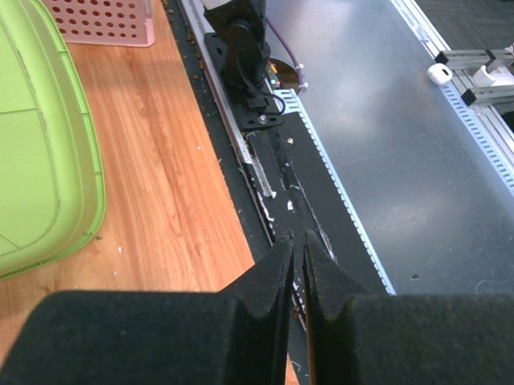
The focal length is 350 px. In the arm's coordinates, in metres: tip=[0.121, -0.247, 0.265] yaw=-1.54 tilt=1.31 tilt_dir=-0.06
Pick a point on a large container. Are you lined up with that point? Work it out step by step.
Large container: pixel (25, 178)
Going straight down, the gripper lands at: (222, 304)
Offset right in the picture ≈ -0.148 m
Offset up in the picture ≈ 0.052 m
Picture right, in the arm's axes = (cos(yaw), sin(yaw)) = (cos(-1.54), sin(-1.54)) = (0.031, -1.000)
Picture up, in the arm's axes = (-sin(yaw), cos(yaw)) = (1.000, 0.031)
Move = offset right × picture right + offset up × picture up = -0.148 × (0.031, -1.000) + 0.052 × (1.000, 0.031) = (0.047, 0.150) m
New position = tip + move = (0.121, -0.247) + (0.047, 0.150) = (0.168, -0.097) m
Distance to move = √(0.047² + 0.150²) = 0.157 m
Lined up (within 0.02 m)? 0.157 ≥ 0.02, so no
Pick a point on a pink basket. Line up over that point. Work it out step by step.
Pink basket: pixel (99, 19)
Going straight down, the gripper lands at: (222, 304)
Offset right in the picture ≈ -0.189 m
Offset up in the picture ≈ 0.325 m
Picture right, in the arm's axes = (cos(yaw), sin(yaw)) = (cos(-1.54), sin(-1.54)) = (0.031, -1.000)
Picture up, in the arm's axes = (-sin(yaw), cos(yaw)) = (1.000, 0.031)
Move = offset right × picture right + offset up × picture up = -0.189 × (0.031, -1.000) + 0.325 × (1.000, 0.031) = (0.319, 0.199) m
New position = tip + move = (0.121, -0.247) + (0.319, 0.199) = (0.440, -0.048) m
Distance to move = √(0.319² + 0.199²) = 0.376 m
Lined up before the move (within 0.02 m)? 0.376 ≥ 0.02, so no
